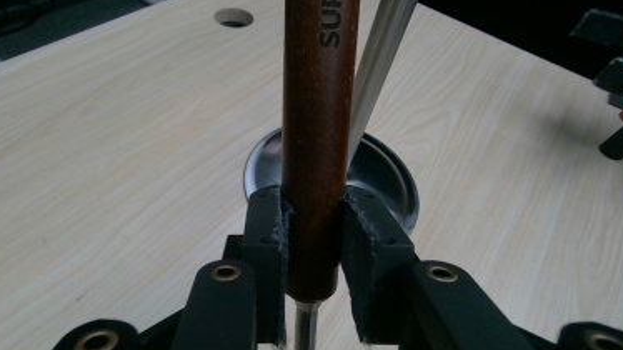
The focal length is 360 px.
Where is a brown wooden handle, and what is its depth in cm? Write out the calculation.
Location: (320, 14)
Opposite edges: (283, 146), (346, 147)
Size in the image = sqrt((346 - 283)^2 + (147 - 146)^2) = 63 px
Real size: about 1.5 cm
Distance from the camera = focal length * real size / size in the image = 360 * 1.5 / 63 = 8.6 cm
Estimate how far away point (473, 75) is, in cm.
43.8
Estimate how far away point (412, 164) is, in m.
0.336
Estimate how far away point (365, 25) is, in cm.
47.3
